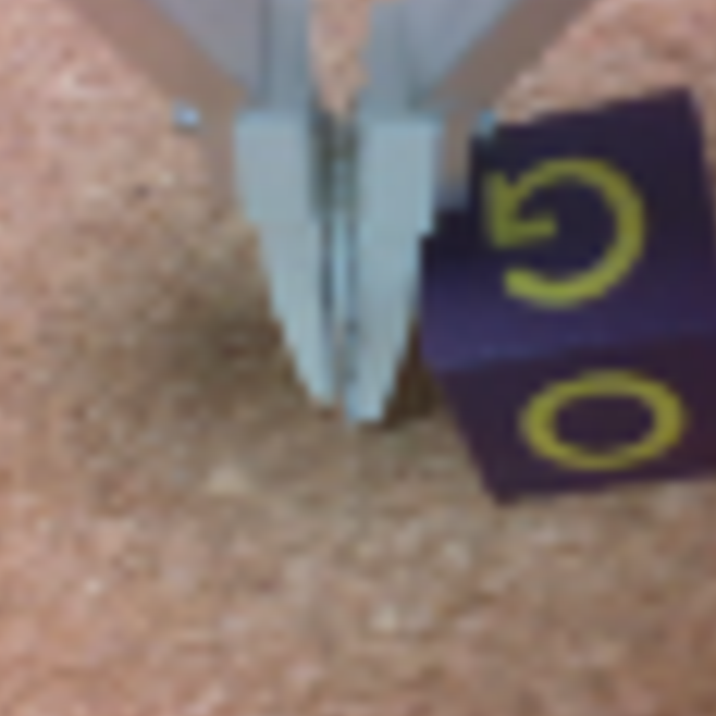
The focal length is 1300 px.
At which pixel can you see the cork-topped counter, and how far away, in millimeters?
[92,623], 182 millimeters

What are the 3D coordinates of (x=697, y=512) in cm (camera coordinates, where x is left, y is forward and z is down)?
(-4.4, 16.7, 2.0)

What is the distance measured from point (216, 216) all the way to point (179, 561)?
60 mm

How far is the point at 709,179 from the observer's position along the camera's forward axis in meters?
0.197

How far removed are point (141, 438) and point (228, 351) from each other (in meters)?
0.018

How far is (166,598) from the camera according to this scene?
7.13 inches

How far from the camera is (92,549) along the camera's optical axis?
188 mm

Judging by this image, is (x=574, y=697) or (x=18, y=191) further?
(x=18, y=191)

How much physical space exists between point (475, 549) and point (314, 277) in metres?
0.062

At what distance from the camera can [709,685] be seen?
156 mm

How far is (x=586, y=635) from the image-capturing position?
6.43 inches

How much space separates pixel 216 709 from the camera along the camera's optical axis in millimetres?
171

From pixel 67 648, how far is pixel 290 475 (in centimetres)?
3.9

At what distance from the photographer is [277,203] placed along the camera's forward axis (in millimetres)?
202

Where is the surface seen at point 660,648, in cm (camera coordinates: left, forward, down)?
(-3.7, 16.0, 3.6)

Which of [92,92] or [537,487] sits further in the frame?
[92,92]

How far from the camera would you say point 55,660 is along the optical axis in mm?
181

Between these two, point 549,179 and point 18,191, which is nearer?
point 549,179
